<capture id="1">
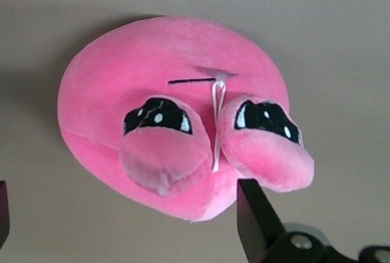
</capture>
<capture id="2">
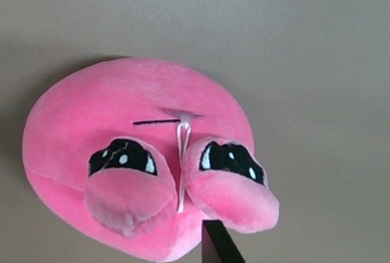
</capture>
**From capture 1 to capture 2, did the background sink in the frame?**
yes

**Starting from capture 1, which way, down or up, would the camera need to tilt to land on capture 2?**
up

